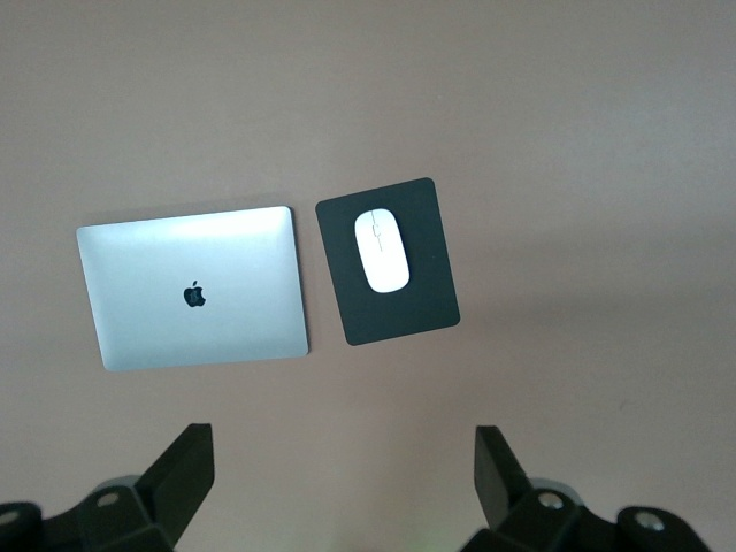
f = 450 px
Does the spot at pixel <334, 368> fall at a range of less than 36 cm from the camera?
no
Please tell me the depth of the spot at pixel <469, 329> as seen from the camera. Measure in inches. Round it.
about 25 in
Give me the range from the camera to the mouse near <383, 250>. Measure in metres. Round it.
about 0.59 m
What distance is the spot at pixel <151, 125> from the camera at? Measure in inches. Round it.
about 24 in
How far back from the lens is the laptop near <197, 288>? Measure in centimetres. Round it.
about 62 cm
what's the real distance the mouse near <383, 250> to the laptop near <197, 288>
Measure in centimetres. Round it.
about 27 cm
